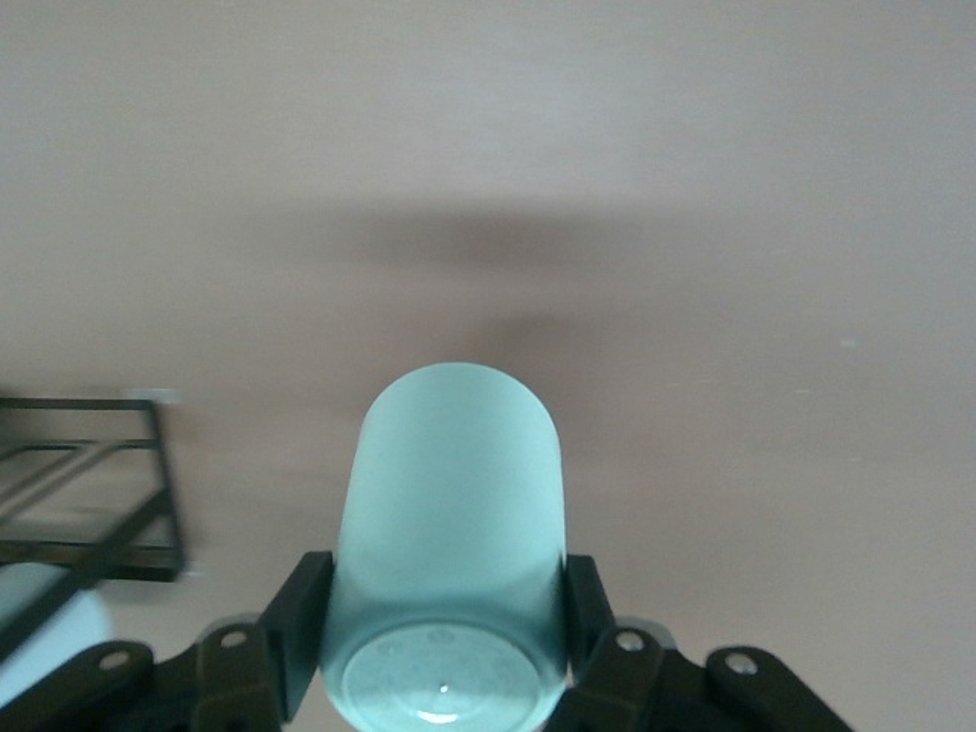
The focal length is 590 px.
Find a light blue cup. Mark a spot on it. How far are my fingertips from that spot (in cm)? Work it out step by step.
Where the fingertips would meet: pixel (453, 583), depth ≈ 16.4 cm
Light blue cup: pixel (446, 639), depth ≈ 11.9 cm
Ahead = object depth - fingertip depth = 11.9 - 16.4 = -4.5 cm
Right of the fingertips ≈ 0.2 cm
Down from the fingertips ≈ -0.5 cm
Distance = sqrt(ahead^2 + right^2 + down^2) = sqrt((-4.5)^2 + 0.2^2 + (-0.5)^2) = 4.5 cm
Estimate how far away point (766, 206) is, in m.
0.327
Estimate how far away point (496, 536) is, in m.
0.134
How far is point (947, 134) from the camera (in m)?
0.312
